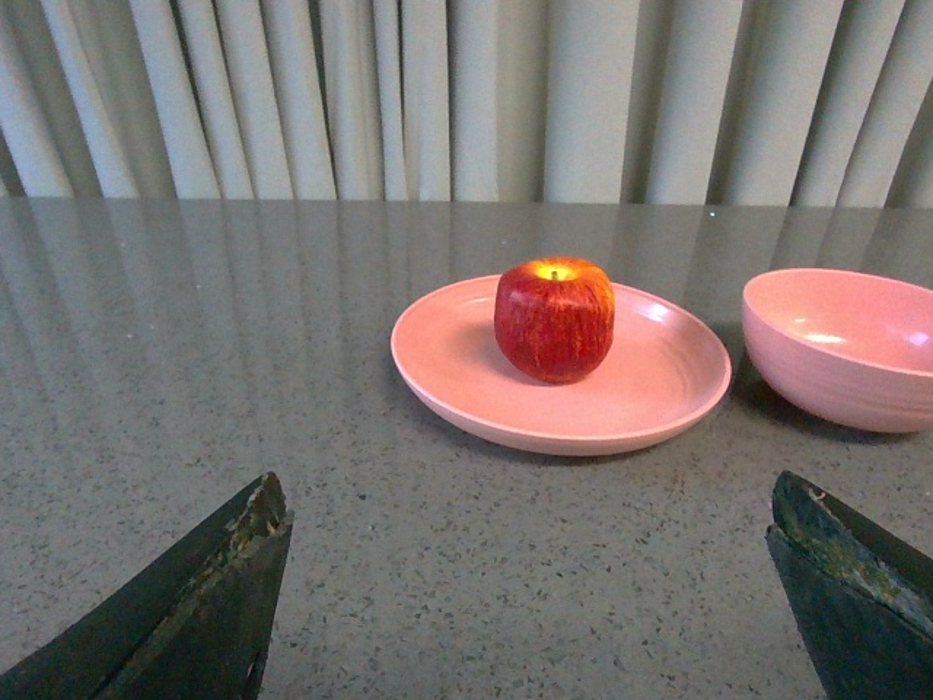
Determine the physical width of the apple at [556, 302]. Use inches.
2.6 inches
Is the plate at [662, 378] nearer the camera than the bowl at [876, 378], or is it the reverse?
the bowl
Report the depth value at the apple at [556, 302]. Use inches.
12.1 inches
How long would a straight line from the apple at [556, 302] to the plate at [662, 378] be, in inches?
3.6 inches
